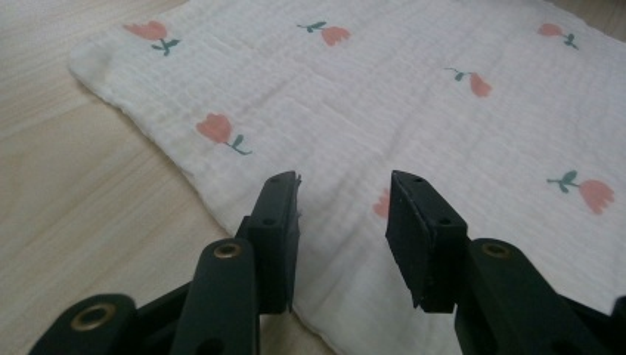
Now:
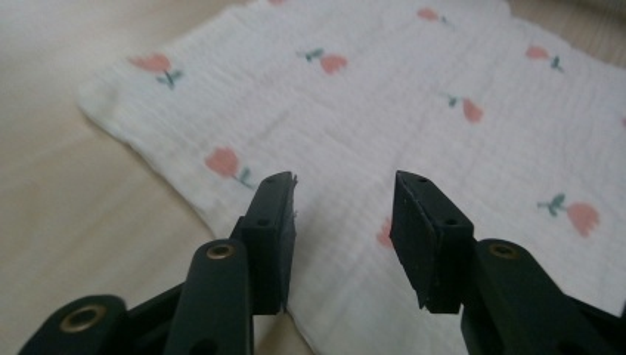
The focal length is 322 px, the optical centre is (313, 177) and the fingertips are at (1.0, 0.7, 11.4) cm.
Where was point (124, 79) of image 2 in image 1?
[118, 45]
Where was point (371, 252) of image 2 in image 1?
[367, 222]
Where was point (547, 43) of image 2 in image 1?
[561, 21]
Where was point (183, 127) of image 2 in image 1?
[176, 93]
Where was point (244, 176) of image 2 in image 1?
[237, 143]
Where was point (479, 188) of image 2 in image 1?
[485, 162]
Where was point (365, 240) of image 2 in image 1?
[361, 210]
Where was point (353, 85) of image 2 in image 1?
[355, 56]
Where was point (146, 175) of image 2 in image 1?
[136, 139]
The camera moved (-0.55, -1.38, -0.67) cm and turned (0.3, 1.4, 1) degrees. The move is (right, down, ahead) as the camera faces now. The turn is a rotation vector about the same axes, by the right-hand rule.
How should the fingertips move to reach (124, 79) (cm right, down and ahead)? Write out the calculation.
In image 1: (118, 45)
Lens distortion: small
Without the rotation = (118, 45) rotated by (-0.3, -1.4, -1) degrees = (105, 48)
Shift in y = 48 - 79 = -31 px
Pixels from centre = 48 - 177 = -129 px
Depth = (focal length * move down - pixels from centre * move ahead) / shift = (322 * (-1.38) - (-129) * (-0.67)) / (-31) = (-444.36 - 86.43) / (-31) = -530.79 / (-31) = 17.1 cm
Right of the camera = (x - centre x) * depth / focal length = (124 - 313) * 17.1 / 322 = -10.0 cm
Down from the camera = (y - centre y) * depth / focal length = (79 - 177) * 17.1 / 322 = -5.2 cm
From the fingertips = (right, down, depth) - fingertips = (-10.0, -5.2, 17.1) - (1.0, 0.7, 11.4) = (-11.0, -5.9, 5.7) cm
If I closed now, would that point be between the fingertips? no
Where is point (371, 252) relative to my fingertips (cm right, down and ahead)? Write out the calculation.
In image 1: (367, 222)
Lens distortion: small
Without the rotation = (367, 222) rotated by (-0.3, -1.4, -1) degrees = (360, 223)
Shift in y = 223 - 252 = -29 px
Pixels from centre = 223 - 177 = 46 px
Depth = (focal length * move down - pixels from centre * move ahead) / shift = (322 * (-1.38) - 46 * (-0.67)) / (-29) = (-444.36 - (-30.82)) / (-29) = -413.54 / (-29) = 14.3 cm
Right of the camera = (x - centre x) * depth / focal length = (371 - 313) * 14.3 / 322 = 2.6 cm
Down from the camera = (y - centre y) * depth / focal length = (252 - 177) * 14.3 / 322 = 3.3 cm
From the fingertips = (right, down, depth) - fingertips = (2.6, 3.3, 14.3) - (1.0, 0.7, 11.4) = (1.6, 2.6, 2.9) cm
If I closed now, would that point be between the fingertips? no
